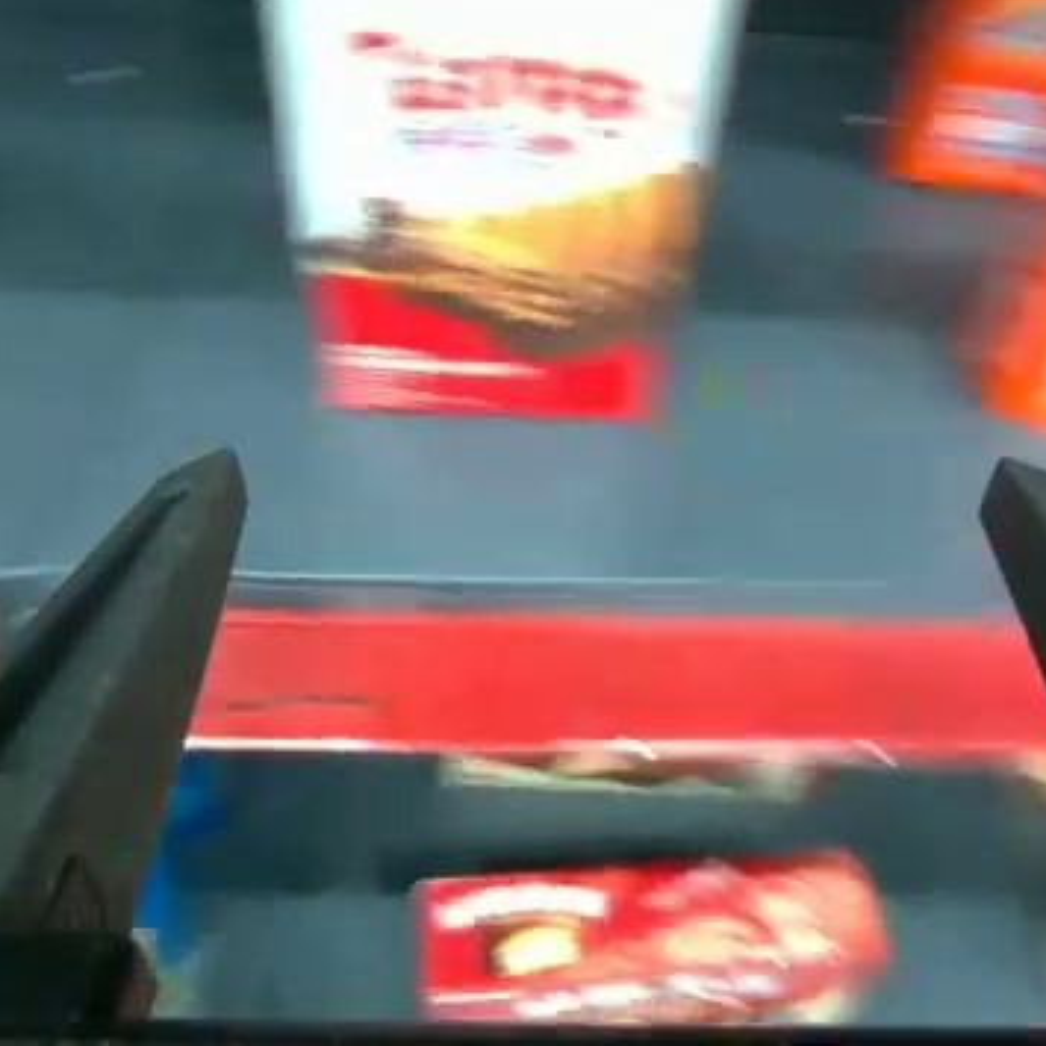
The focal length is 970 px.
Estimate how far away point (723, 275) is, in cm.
37.8
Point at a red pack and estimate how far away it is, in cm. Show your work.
Position in the image: (646, 935)
Opposite edges: (417, 959), (888, 932)
Span in pixels = sqrt((888 - 417)^2 + (959 - 932)^2) = 472 px
True span ≈ 26.1 cm
Depth = focal length * true span / span in pixels = 970 * 26.1 / 472 = 53.6 cm
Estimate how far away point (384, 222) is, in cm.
25.3
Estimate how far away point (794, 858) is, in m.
0.550
